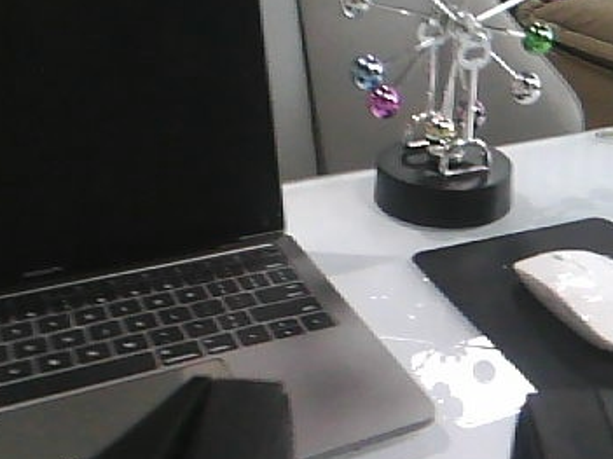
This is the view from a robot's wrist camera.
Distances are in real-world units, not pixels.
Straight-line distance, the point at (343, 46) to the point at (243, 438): 80 centimetres.
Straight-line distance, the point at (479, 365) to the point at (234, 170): 21 centimetres.
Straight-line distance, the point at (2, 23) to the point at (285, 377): 25 centimetres.
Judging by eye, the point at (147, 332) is 49 centimetres from the camera.
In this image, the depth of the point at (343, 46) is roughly 87 centimetres.
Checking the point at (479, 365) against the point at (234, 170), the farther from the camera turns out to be the point at (234, 170).
